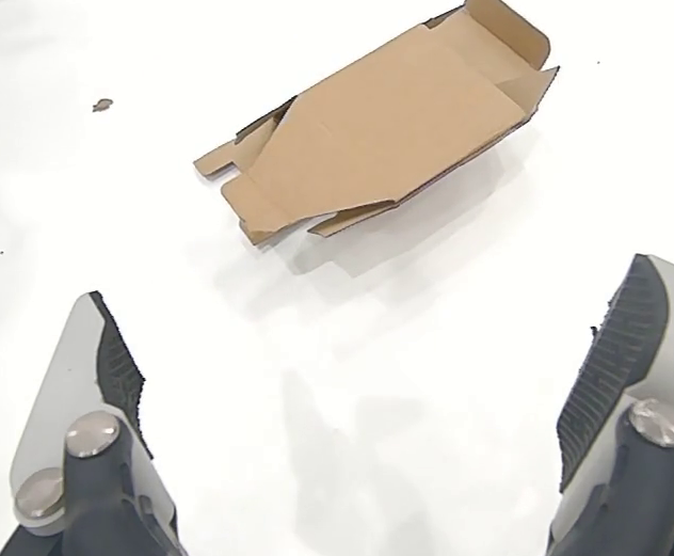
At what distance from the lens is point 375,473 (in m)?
0.242

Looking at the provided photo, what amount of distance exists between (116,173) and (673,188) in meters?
0.337

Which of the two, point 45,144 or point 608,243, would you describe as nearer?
point 608,243

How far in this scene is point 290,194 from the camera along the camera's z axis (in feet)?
0.786

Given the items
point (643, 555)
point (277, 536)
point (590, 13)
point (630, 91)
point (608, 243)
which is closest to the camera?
point (643, 555)

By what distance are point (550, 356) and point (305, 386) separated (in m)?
0.123

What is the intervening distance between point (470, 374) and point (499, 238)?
0.077m

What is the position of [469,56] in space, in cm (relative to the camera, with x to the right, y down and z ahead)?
(8.7, -14.6, 33.7)

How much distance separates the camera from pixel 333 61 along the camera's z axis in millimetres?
350

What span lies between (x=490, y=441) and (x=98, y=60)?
363 millimetres

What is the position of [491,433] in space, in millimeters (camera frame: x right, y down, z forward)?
(70, 76, 242)

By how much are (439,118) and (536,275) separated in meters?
0.099

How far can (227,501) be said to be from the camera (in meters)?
0.246

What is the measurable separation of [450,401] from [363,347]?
0.051 metres

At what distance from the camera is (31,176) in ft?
1.107

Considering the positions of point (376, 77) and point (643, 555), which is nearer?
point (643, 555)

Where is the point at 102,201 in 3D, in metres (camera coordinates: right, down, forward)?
(-0.145, -0.043, 0.323)

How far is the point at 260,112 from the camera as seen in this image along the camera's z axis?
33.8 centimetres

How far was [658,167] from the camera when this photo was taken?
0.286 m

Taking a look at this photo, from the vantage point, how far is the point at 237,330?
0.279 m

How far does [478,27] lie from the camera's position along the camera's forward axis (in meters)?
0.348

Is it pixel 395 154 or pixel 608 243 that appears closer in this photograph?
pixel 395 154

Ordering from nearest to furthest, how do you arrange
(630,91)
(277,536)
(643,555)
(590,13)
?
1. (643,555)
2. (277,536)
3. (630,91)
4. (590,13)
